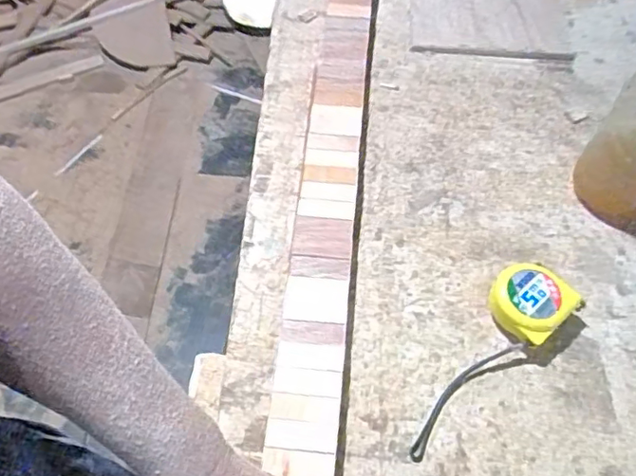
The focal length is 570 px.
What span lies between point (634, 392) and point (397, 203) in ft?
0.908

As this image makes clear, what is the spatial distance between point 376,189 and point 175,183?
1116 mm

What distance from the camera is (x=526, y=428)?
0.480 m

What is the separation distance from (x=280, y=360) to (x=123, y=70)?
5.272 ft

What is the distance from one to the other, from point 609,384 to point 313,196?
0.320 meters

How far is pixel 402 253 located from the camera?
56.9 cm

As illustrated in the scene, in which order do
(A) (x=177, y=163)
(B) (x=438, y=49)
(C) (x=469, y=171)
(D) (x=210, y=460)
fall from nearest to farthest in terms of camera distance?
(D) (x=210, y=460) → (C) (x=469, y=171) → (B) (x=438, y=49) → (A) (x=177, y=163)

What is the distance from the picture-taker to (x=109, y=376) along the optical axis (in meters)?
0.338

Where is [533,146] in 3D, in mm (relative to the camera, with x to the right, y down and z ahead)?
(242, -103, 641)

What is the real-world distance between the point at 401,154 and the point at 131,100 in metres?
1.366

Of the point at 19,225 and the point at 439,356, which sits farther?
the point at 439,356

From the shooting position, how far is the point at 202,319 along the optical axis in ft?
4.677

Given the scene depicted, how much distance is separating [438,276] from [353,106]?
0.217m

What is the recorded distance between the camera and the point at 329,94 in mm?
657

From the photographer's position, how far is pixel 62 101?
176.5cm

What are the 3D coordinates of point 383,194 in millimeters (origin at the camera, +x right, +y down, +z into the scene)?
(69, -46, 608)

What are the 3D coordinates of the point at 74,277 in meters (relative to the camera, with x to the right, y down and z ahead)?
(-0.143, 0.023, 0.336)

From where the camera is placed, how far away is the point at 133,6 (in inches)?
75.84

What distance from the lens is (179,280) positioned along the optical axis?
1480 mm

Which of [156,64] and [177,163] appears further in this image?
[156,64]

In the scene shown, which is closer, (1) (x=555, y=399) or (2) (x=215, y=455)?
(2) (x=215, y=455)

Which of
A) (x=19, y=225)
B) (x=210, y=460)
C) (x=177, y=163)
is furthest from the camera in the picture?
(x=177, y=163)

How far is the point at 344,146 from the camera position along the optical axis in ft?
2.011
